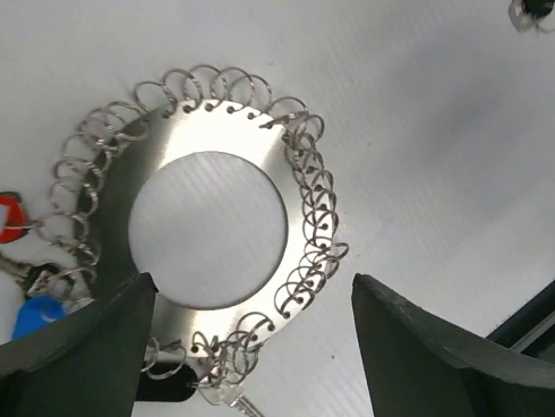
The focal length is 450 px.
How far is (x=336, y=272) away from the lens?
262 mm

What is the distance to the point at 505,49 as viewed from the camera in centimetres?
28.9

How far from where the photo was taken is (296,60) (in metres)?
0.246

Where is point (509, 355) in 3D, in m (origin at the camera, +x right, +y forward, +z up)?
(0.043, 0.083, -0.027)

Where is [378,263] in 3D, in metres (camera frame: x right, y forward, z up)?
(0.061, 0.270, -0.033)

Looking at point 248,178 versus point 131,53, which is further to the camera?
point 248,178

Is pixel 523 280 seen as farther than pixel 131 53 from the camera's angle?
Yes

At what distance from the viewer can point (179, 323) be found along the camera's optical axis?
0.233m

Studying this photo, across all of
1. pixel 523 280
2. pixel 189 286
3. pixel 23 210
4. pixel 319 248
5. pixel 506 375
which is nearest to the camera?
pixel 506 375

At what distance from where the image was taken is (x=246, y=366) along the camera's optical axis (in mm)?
247

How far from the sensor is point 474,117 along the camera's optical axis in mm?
285

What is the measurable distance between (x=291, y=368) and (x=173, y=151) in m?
0.141

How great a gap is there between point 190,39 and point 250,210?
9.3 cm

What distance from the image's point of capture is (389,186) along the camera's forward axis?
0.269m

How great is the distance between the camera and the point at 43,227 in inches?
8.28

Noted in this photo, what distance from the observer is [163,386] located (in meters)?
0.231

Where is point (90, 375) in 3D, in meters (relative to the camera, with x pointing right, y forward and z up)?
(-0.041, 0.093, -0.036)

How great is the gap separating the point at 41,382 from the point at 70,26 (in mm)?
189

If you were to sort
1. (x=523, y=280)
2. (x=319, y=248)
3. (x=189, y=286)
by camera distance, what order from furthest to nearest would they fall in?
1. (x=523, y=280)
2. (x=319, y=248)
3. (x=189, y=286)

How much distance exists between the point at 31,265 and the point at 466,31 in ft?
0.915

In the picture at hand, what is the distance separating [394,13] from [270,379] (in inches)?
8.76

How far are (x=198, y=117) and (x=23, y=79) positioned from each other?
84mm

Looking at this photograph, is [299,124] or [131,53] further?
[299,124]
